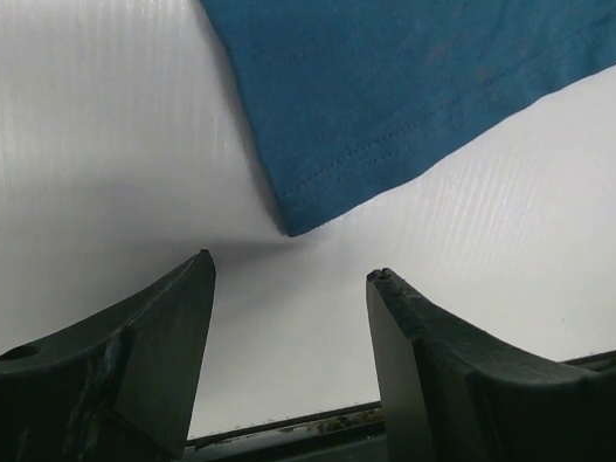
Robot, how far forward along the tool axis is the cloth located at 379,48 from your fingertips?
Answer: ~5.4cm
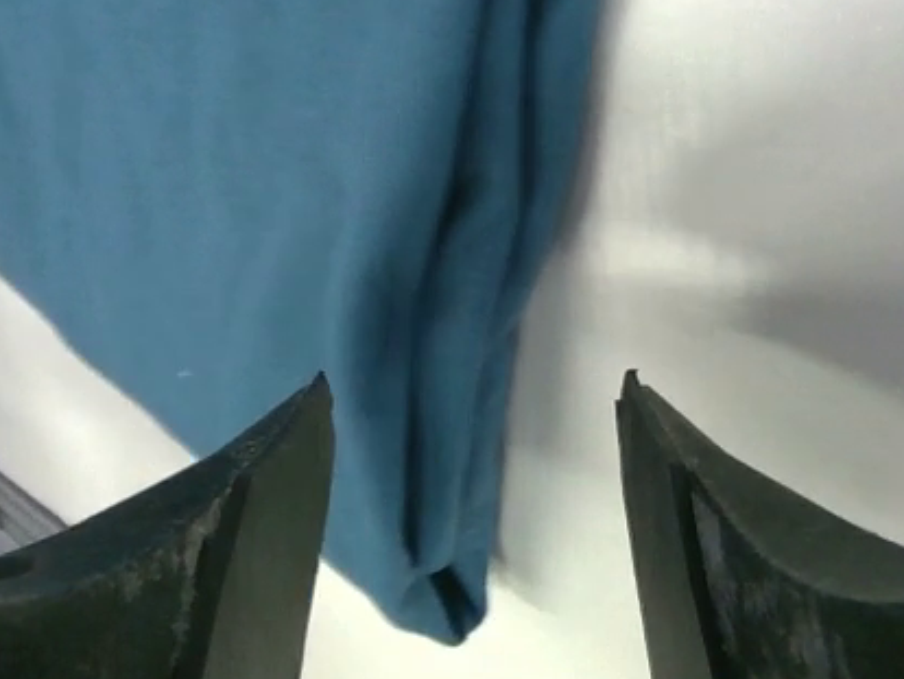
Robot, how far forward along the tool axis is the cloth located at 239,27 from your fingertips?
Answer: ~8.5cm
